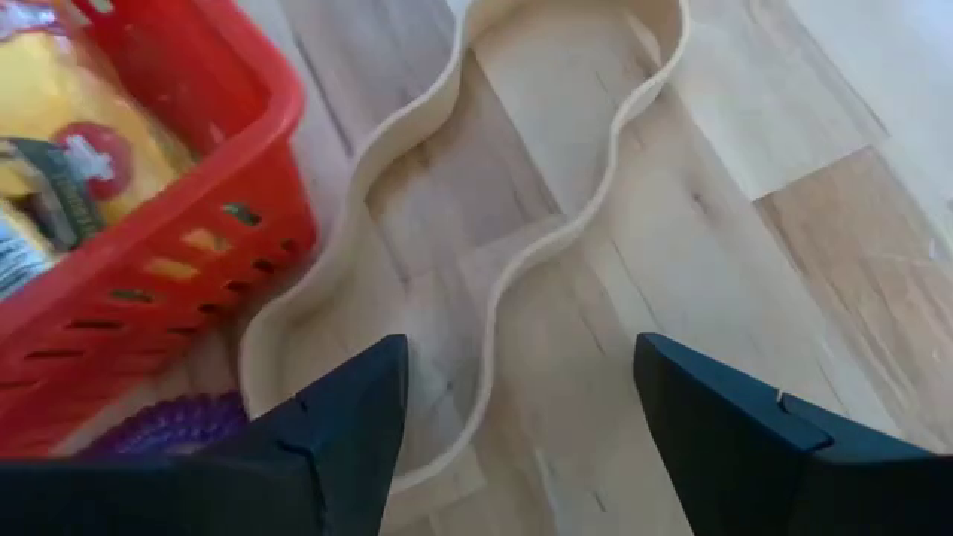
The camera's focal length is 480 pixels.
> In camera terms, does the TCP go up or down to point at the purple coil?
Down
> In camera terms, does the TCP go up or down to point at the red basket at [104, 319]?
Up
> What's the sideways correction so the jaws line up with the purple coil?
Left by 0.075 metres
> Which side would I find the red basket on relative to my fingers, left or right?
Left
